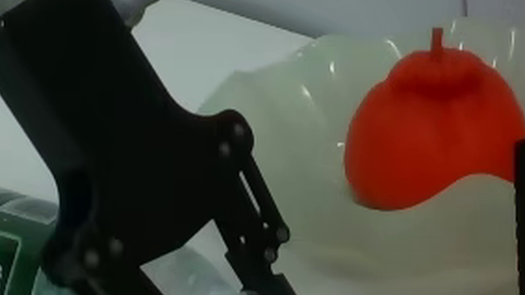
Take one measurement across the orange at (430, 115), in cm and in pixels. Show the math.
Physical size ~ 8.0 cm
Edges: (347, 138), (514, 94)
Size in pixels = sqrt((514 - 347)**2 + (138 - 94)**2) = 173 px
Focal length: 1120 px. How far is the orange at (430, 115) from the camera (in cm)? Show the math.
Distance from the camera = focal length * physical size / size in pixels = 1120 * 8.0 / 173 = 51.8 cm
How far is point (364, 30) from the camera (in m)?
0.769
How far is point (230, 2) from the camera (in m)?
0.934
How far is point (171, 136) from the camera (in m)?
0.358
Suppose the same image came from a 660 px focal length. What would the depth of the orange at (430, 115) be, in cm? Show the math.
Distance from the camera = focal length * physical size / size in pixels = 660 * 8.0 / 173 = 30.5 cm
